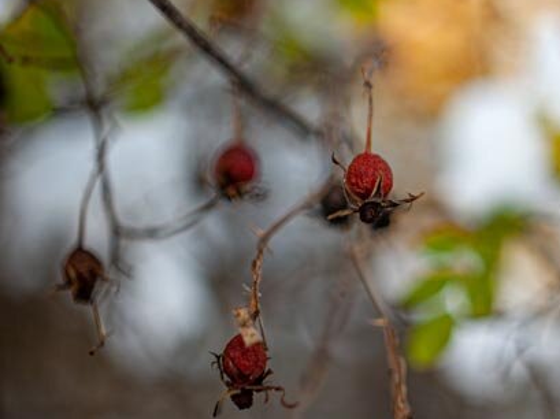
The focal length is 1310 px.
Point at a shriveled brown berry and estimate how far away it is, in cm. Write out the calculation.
Position in the image: (82, 274)
Opposite edges: (81, 303), (82, 248)
Span in pixels = √((82 - 81)² + (303 - 248)²) = 55 px
Real span ≈ 1.4 cm
Depth = focal length · real span / span in pixels = 1310 · 1.4 / 55 = 33.3 cm
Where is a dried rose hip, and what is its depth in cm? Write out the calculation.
Position in the image: (368, 182)
Opposite edges: (363, 71), (373, 226)
Span in pixels = √((373 - 363)² + (226 - 71)²) = 155 px
Real span ≈ 3.7 cm
Depth = focal length · real span / span in pixels = 1310 · 3.7 / 155 = 31.3 cm
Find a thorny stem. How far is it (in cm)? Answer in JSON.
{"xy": [390, 351], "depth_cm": 32.1}
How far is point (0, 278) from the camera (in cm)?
55.2
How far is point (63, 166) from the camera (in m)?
0.533
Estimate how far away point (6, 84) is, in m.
0.378
